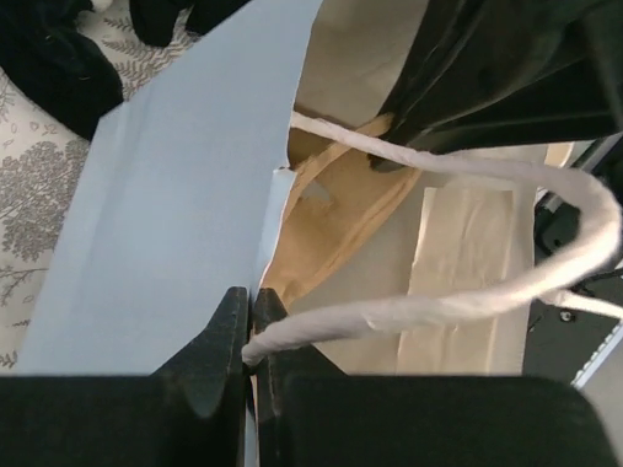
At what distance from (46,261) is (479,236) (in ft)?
1.06

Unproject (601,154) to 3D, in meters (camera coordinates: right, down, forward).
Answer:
(0.260, -0.072, 0.498)

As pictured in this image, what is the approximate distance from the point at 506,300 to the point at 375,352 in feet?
0.47

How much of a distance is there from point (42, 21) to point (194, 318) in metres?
0.27

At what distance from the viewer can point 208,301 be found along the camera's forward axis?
0.16m

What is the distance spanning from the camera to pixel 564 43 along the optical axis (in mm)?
111

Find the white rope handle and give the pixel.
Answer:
[477, 295]

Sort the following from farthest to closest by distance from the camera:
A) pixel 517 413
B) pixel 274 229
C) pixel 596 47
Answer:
pixel 274 229 > pixel 596 47 > pixel 517 413

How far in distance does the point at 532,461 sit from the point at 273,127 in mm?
146

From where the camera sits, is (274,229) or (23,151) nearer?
(274,229)

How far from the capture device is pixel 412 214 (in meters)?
0.26

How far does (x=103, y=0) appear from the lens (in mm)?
375

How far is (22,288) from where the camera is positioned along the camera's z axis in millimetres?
389

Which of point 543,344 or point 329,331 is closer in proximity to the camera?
point 329,331

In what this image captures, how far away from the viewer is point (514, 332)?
21.8cm

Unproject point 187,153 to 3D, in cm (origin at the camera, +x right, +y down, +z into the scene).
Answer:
(-5.2, -3.4, 21.7)

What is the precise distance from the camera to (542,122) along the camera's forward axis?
0.16 m

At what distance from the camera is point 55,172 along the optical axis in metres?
0.41
